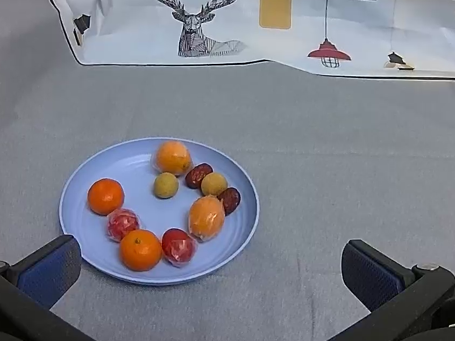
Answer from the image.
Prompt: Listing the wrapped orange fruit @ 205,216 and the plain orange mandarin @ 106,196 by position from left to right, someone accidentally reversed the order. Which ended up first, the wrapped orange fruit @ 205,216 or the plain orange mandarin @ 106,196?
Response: The wrapped orange fruit

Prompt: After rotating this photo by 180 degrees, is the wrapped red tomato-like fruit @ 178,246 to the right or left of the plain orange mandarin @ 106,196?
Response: Left

